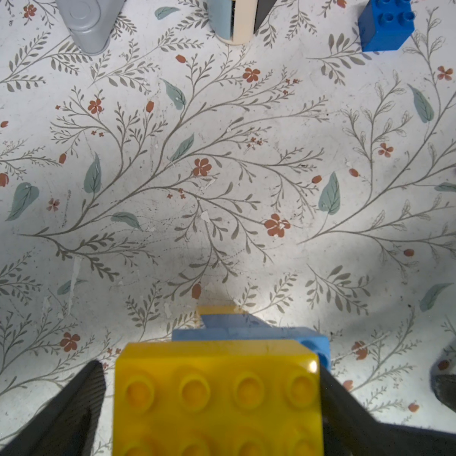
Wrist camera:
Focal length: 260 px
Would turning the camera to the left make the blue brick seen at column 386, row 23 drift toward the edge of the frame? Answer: Yes.
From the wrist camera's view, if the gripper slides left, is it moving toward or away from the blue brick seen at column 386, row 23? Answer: Away from.
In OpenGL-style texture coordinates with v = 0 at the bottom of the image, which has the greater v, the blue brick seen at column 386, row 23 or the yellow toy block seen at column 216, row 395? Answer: The blue brick.
